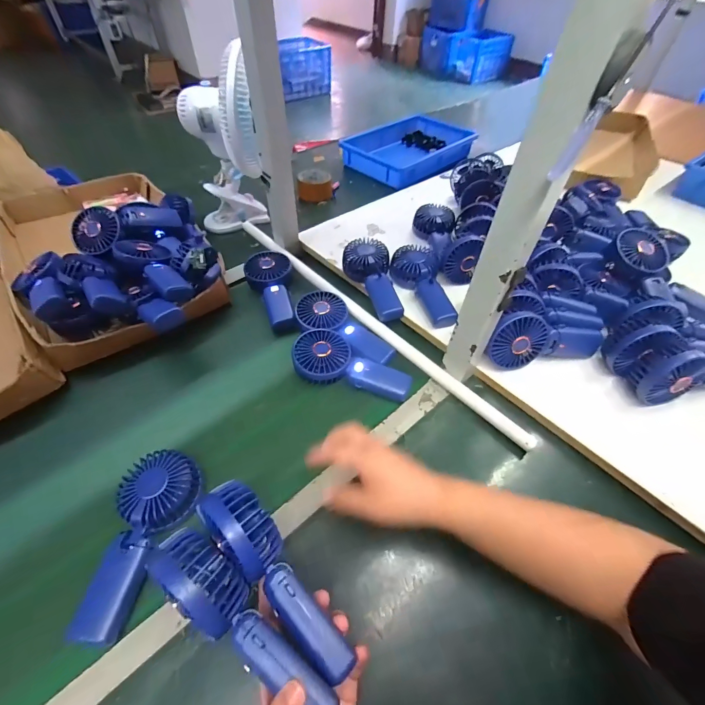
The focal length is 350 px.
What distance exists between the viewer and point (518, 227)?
32.8cm

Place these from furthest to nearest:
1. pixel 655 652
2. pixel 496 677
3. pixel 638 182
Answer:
pixel 638 182 > pixel 496 677 > pixel 655 652

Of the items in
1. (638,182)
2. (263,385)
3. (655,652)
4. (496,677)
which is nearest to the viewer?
(655,652)

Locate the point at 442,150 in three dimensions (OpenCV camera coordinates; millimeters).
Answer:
(253, -567, 986)

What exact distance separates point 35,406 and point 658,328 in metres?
0.877

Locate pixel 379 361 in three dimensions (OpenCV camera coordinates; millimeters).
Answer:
(42, 13, 552)

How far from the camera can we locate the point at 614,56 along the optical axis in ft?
0.738

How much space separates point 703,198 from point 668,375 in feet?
2.452

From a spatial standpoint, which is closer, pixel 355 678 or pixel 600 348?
pixel 355 678

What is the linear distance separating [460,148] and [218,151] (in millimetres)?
690

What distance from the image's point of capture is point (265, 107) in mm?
526

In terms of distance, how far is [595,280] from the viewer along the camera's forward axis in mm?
602

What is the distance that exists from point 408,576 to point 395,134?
3.824ft

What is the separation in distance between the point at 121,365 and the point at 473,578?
1.928 feet

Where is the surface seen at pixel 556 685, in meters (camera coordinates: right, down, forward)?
(0.189, 0.309, 0.325)

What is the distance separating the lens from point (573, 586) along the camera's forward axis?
29.7 cm

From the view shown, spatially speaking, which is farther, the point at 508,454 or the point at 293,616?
the point at 508,454

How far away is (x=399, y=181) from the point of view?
0.914 m

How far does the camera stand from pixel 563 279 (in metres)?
0.559

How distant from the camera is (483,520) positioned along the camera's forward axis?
0.326 m

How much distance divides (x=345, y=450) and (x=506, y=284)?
0.245 meters

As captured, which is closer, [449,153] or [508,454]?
[508,454]

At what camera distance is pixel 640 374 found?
46.9 centimetres
